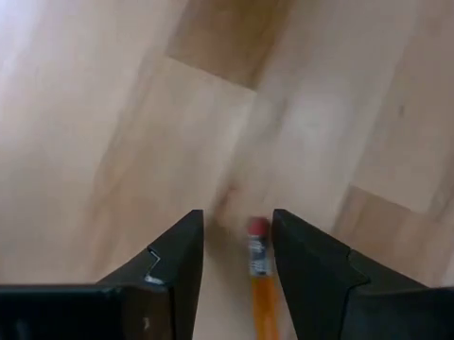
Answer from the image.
[request] What vertical offset, in the gripper frame, lies between the orange pencil and the gripper's approach axis?
[reply] 0.5 in down
[request] How far should the hand move laterally to line up with the orange pencil?
[reply] 0.2 in to the right
